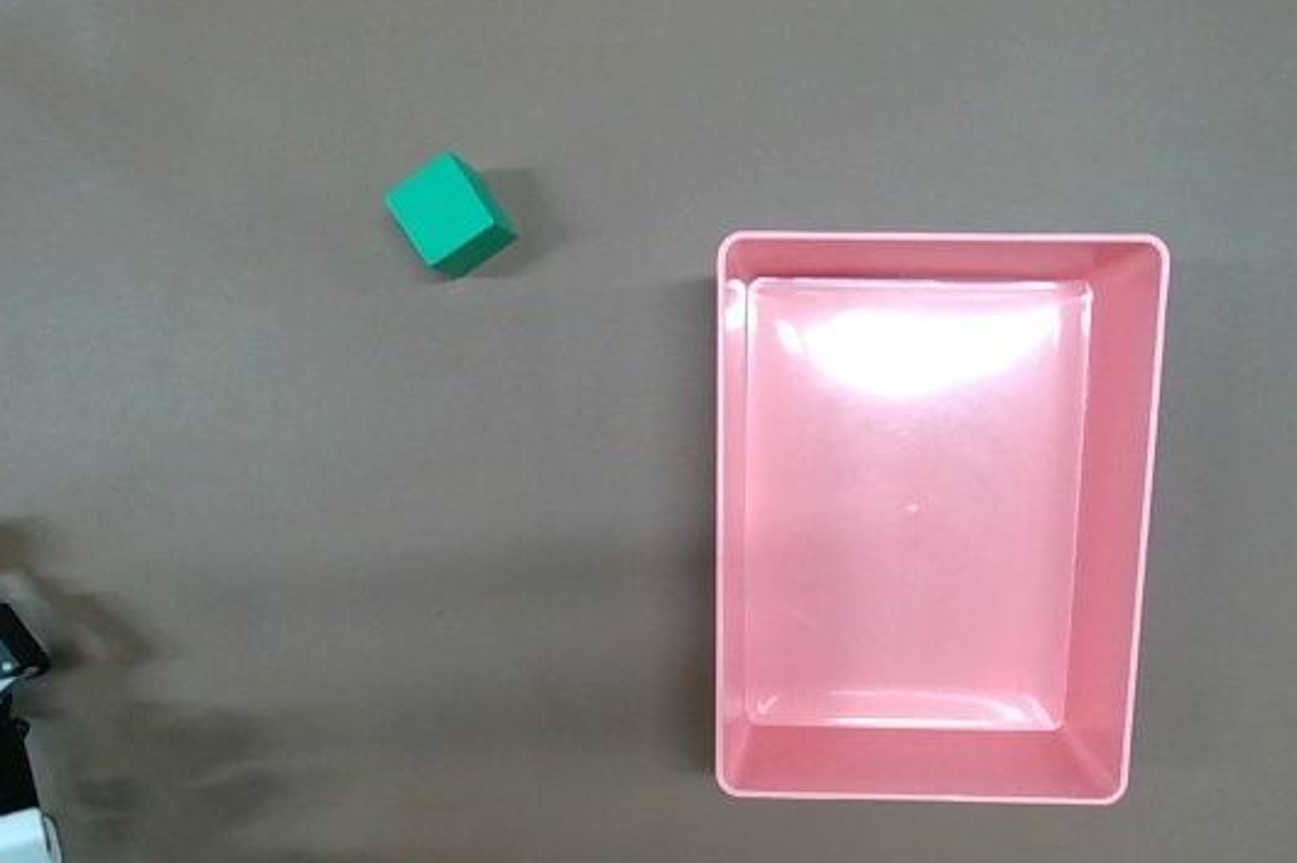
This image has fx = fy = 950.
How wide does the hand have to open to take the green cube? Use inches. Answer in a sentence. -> The true width of the green cube is 2.1 inches.
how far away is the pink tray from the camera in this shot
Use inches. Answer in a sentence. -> The range from the camera to the pink tray is 24.3 inches.
